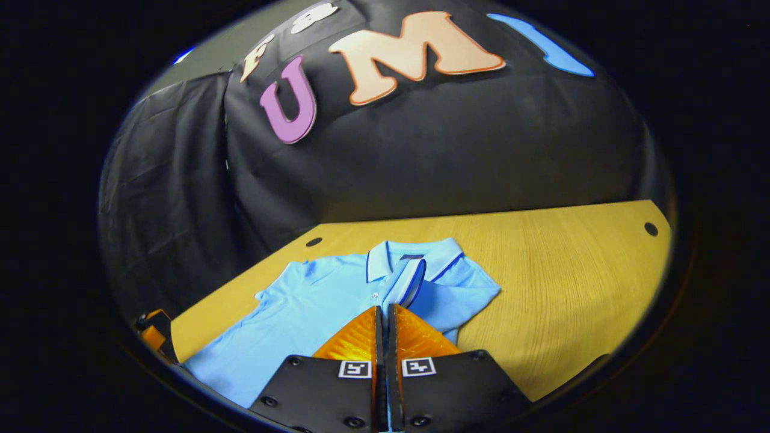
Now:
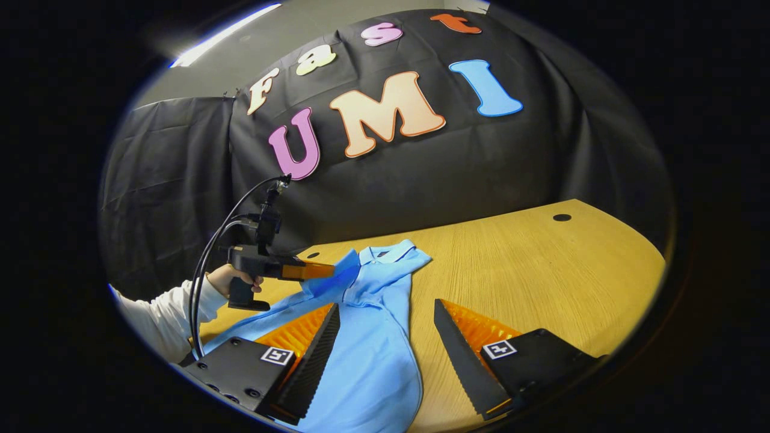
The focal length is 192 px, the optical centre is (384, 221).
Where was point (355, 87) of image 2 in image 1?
[363, 28]
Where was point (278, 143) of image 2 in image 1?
[269, 103]
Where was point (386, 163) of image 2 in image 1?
[415, 112]
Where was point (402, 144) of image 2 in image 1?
[439, 85]
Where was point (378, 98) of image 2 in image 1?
[396, 34]
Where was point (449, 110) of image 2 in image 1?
[506, 53]
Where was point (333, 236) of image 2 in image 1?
[343, 214]
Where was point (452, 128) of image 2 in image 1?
[515, 72]
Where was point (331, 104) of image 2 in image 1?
[330, 48]
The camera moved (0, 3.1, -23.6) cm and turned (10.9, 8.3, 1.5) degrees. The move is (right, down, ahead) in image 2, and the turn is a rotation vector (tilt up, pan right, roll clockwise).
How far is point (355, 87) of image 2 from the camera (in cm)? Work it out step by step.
Match in image 1: (363, 28)
Lens distortion: too large to triangulate
Estimated depth ≈ 56.5 cm
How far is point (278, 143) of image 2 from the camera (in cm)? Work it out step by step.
Match in image 1: (269, 103)
Lens distortion: too large to triangulate
Estimated depth ≈ 70.1 cm
